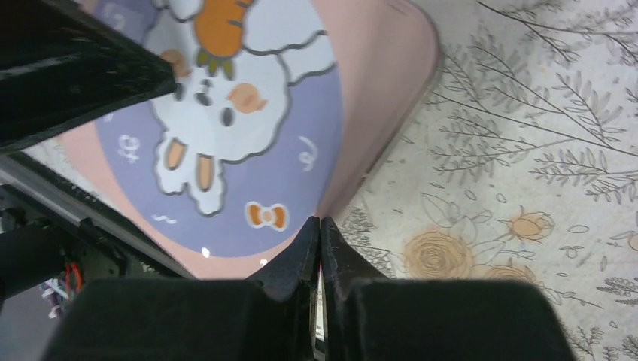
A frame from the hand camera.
<question>Hey, which is nearer the camera, the spot at pixel <183, 62> or the spot at pixel <556, 341>?
(a) the spot at pixel <183, 62>
(b) the spot at pixel <556, 341></question>
<answer>(b) the spot at pixel <556, 341></answer>
<question>Estimate the camera's range to the spot at pixel <486, 47>.
(a) 95 millimetres
(b) 472 millimetres
(c) 162 millimetres
(d) 277 millimetres</question>
<answer>(c) 162 millimetres</answer>
<question>How far is the spot at pixel <267, 282> away from the spot at pixel <183, 62>?
(a) 71 millimetres
(b) 133 millimetres</question>
<answer>(b) 133 millimetres</answer>
<question>The spot at pixel <365, 200> is how far from the camera?
(a) 308 millimetres
(b) 209 millimetres
(c) 142 millimetres</question>
<answer>(b) 209 millimetres</answer>
<question>is the spot at pixel <267, 282> more distant from the lens than the spot at pixel <497, 62>
(a) No
(b) Yes</question>
<answer>(a) No</answer>
